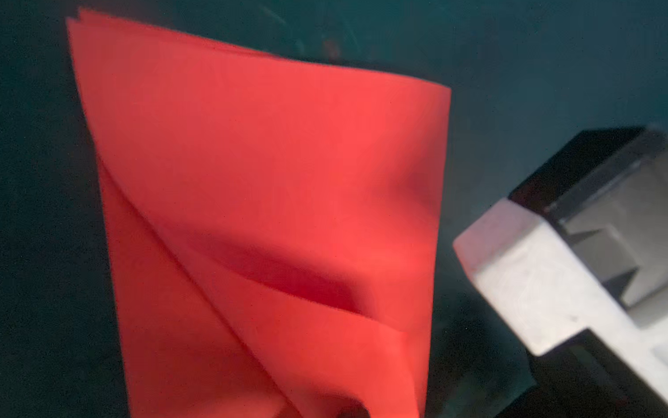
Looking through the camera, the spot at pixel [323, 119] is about 0.086m away.
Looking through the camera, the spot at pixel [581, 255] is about 0.059m away.
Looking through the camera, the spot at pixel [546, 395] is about 0.102m away.
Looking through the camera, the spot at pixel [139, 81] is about 0.070m away.
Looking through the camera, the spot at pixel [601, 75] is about 0.154m away.
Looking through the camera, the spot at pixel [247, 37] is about 0.080m away.
